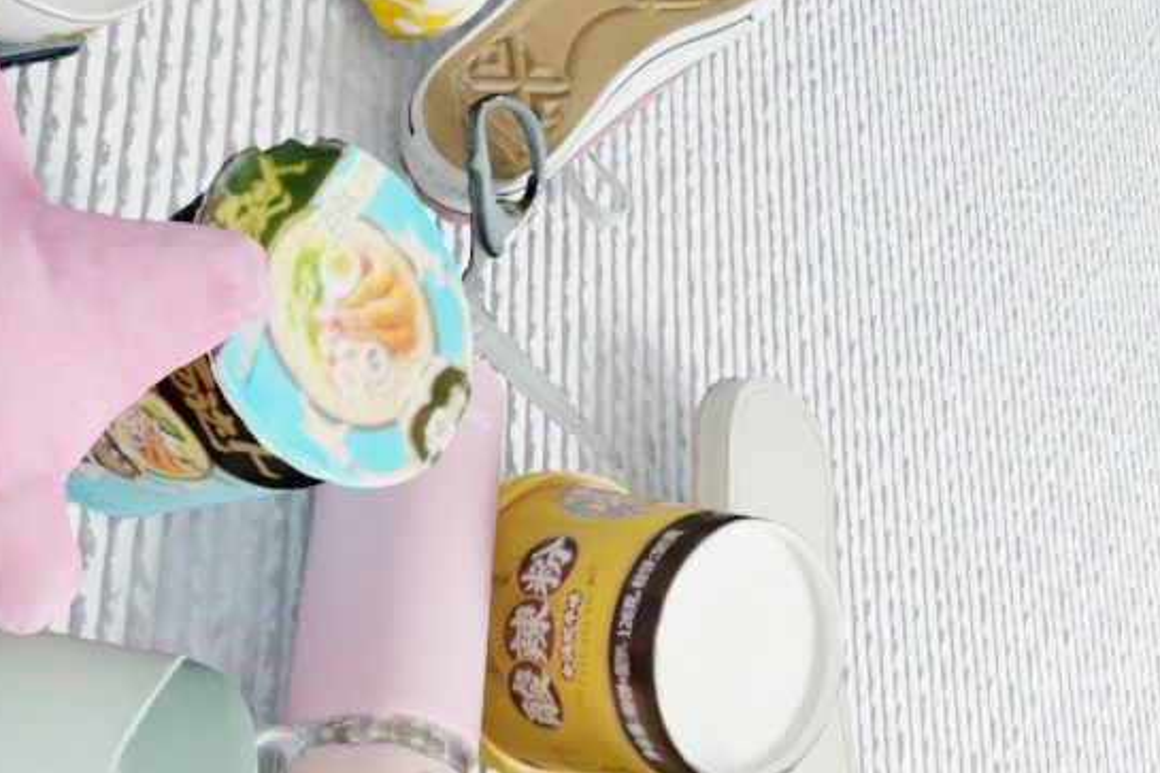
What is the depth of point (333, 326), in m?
0.556
